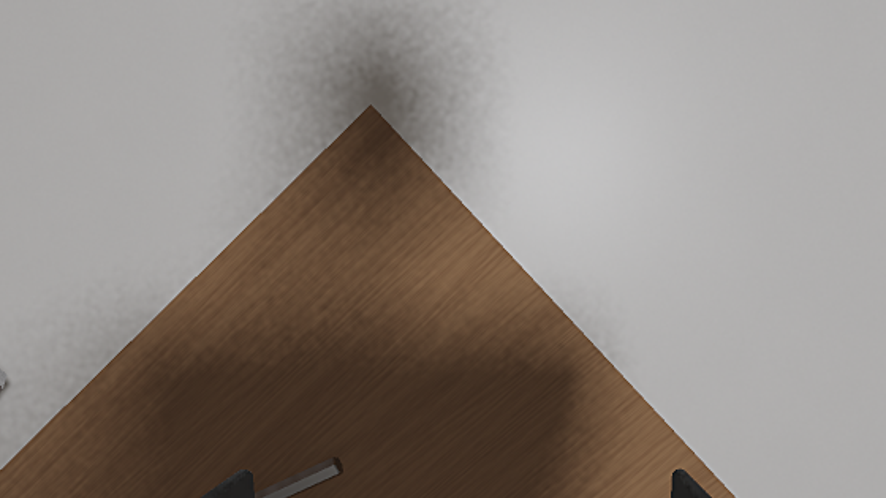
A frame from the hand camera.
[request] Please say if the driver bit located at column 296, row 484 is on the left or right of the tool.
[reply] left
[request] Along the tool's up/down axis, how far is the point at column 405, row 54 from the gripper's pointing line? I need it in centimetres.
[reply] 10.0 cm up
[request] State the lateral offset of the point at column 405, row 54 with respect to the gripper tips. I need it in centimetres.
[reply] 2.5 cm left
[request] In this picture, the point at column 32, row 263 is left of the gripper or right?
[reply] left
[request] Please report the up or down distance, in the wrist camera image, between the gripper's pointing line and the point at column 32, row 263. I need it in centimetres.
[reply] 2.7 cm up
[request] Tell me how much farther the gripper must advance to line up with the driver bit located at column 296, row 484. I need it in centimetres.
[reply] 10.6 cm
